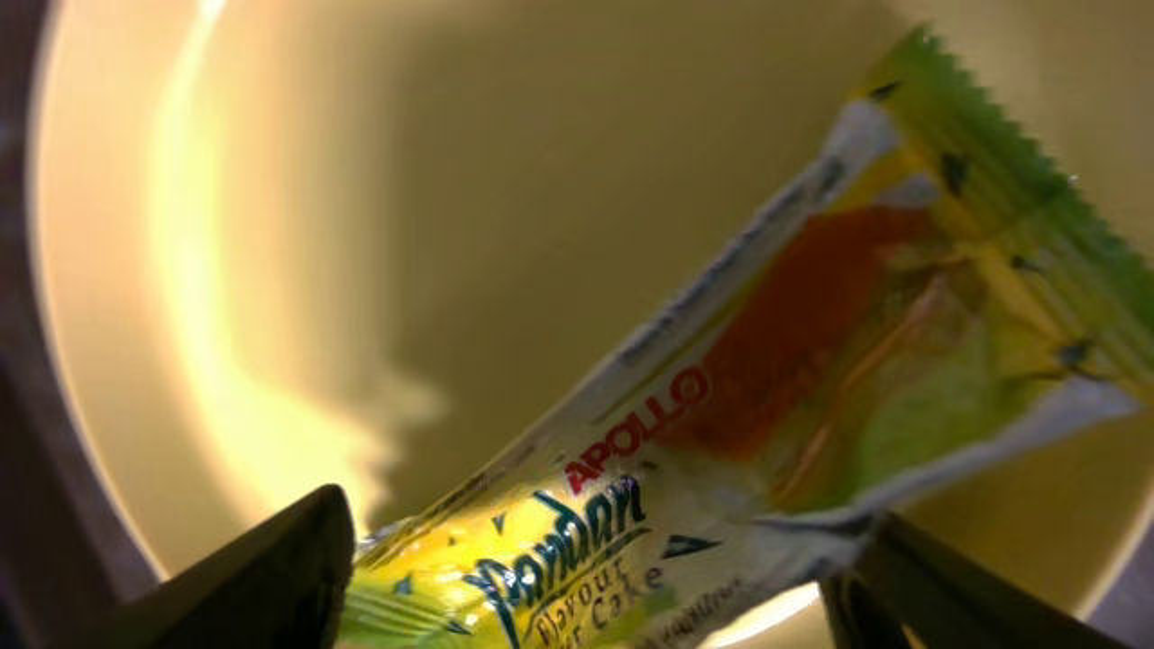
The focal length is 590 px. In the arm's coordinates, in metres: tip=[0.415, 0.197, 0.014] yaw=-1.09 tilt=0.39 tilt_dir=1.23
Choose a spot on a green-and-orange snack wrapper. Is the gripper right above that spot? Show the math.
Green-and-orange snack wrapper: at (758, 413)
Going straight down, the gripper lands at: (597, 490)
Error right in the image ≈ 0.028 m
Error up in the image ≈ 0.019 m
Image right, in the arm's axes = (cos(yaw), sin(yaw)) = (cos(-1.09), sin(-1.09)) = (0.462, -0.887)
Image up, in the arm's axes = (-sin(yaw), cos(yaw)) = (0.887, 0.462)
Move = error right × image right + error up × image up = 0.028 × (0.462, -0.887) + 0.019 × (0.887, 0.462) = (0.030, -0.016) m
New position = tip + move = (0.415, 0.197) + (0.030, -0.016) = (0.445, 0.181) m
Distance to move = √(0.030² + (-0.016)²) = 0.034 m
Lined up (within 0.02 m)? 0.034 ≥ 0.02, so no
